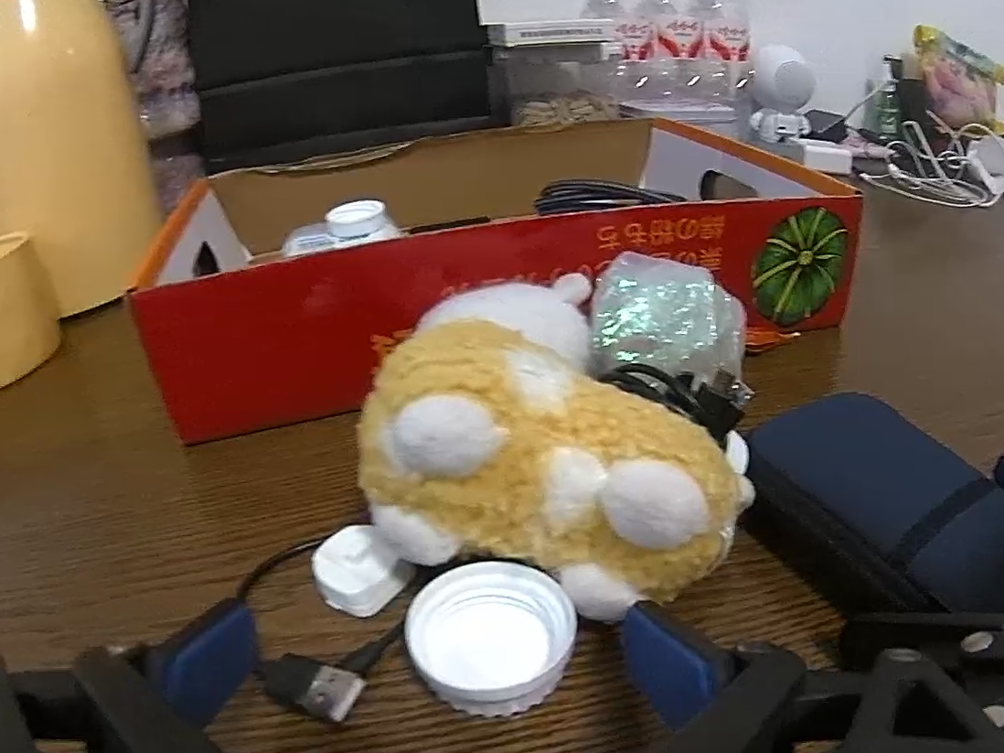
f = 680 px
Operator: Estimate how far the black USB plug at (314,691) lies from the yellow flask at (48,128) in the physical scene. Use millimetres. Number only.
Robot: 413
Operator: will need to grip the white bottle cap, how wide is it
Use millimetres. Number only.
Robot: 40
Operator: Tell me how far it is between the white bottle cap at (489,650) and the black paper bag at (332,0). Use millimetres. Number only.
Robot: 551
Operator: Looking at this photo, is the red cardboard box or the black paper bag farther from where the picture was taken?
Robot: black paper bag
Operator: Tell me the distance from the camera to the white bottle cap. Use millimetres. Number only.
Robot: 153
